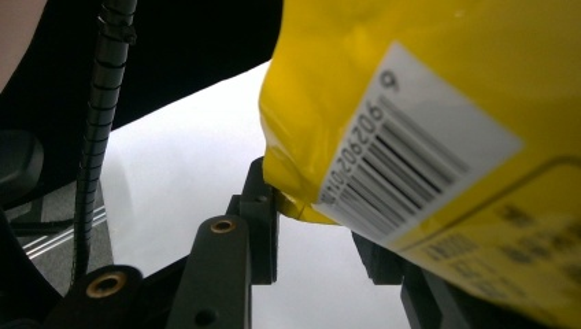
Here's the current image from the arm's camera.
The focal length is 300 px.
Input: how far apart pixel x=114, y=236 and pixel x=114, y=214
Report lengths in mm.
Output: The distance is about 26 mm.
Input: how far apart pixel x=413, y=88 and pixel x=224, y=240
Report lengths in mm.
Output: The distance is about 51 mm.
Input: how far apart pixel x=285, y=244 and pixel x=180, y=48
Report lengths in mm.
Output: The distance is about 804 mm.
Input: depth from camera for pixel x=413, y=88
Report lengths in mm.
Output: Looks like 42 mm.
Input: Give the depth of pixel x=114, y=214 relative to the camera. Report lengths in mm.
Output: The camera is 290 mm from pixel x=114, y=214.
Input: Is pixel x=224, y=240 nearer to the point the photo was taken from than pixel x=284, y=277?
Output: yes
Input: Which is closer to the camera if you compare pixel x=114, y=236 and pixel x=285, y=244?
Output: Going with pixel x=285, y=244.
